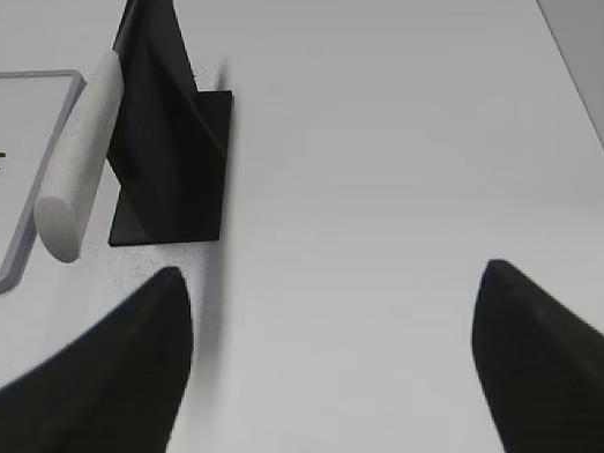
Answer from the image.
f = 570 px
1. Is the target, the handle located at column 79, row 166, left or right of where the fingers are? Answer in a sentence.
Relative to the end effector, the handle located at column 79, row 166 falls on the left.
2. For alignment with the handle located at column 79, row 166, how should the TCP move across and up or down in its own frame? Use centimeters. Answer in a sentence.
To line the gripper up with the handle located at column 79, row 166 in its own frame, it should move 11.4 centimeters left and 2.4 centimeters down.
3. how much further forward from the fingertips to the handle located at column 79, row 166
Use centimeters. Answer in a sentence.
The axial distance from the jaws to the handle located at column 79, row 166 is 14.5 centimeters.
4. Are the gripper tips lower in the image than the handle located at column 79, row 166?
Yes.
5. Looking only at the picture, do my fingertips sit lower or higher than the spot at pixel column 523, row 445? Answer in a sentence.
The fingertips are higher in the picture.
